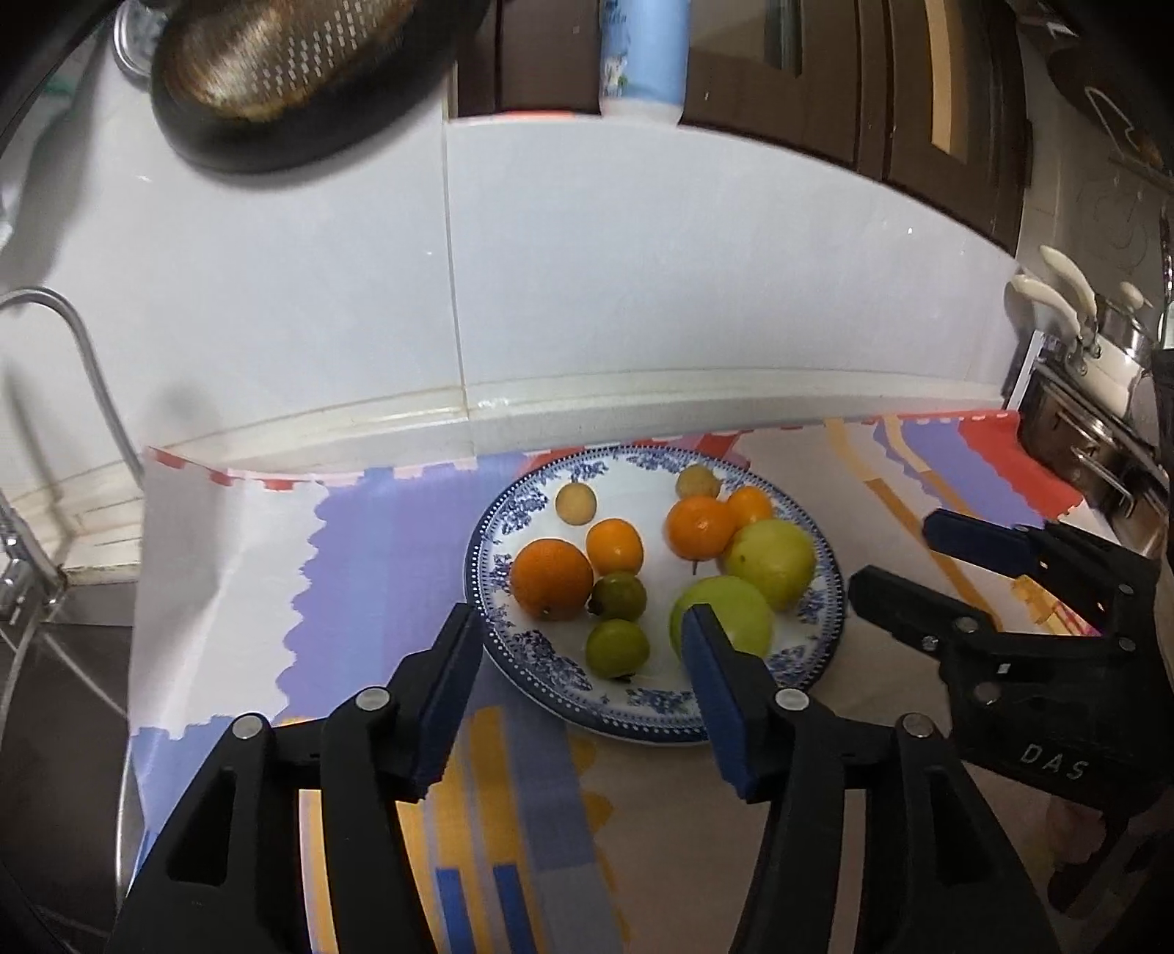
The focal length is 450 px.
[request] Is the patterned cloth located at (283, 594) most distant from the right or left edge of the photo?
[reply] right
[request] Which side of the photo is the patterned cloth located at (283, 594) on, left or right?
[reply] left
